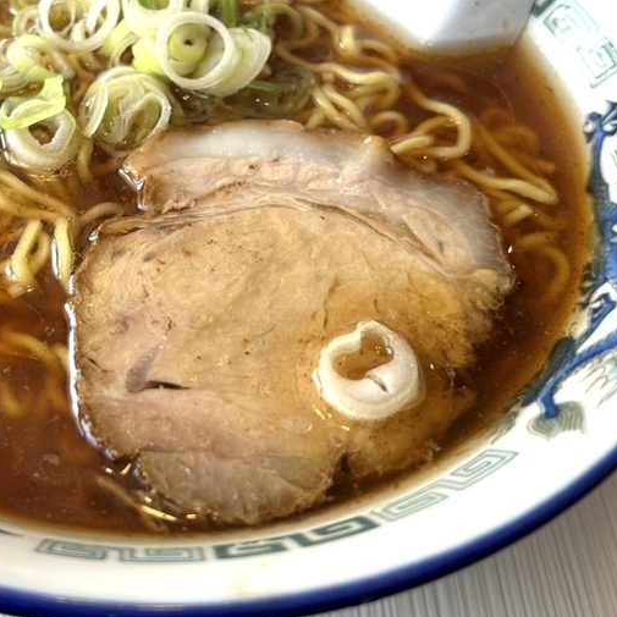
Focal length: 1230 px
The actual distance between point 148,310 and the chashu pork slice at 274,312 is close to 2.3 cm.
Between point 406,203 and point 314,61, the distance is 4.8 cm.
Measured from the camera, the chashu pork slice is 22.6 cm away.
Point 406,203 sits 24.4 cm from the camera.
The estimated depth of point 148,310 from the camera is 22.8 cm.
